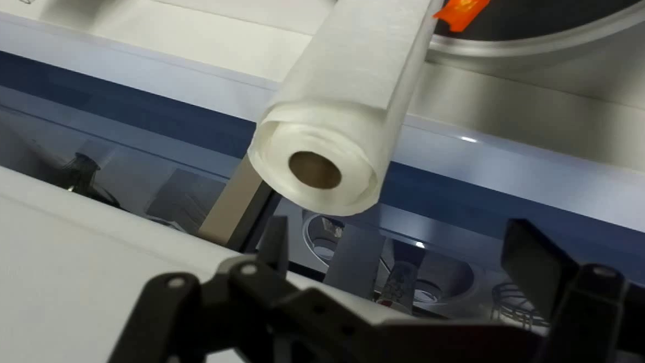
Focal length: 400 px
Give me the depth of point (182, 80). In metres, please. Roughly 0.59 metres
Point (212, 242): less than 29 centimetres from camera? No
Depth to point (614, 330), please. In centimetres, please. Roughly 8 centimetres
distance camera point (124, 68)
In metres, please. Roughly 0.62 metres
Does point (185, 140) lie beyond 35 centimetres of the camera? Yes
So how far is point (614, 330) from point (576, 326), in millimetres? Roughly 7 millimetres
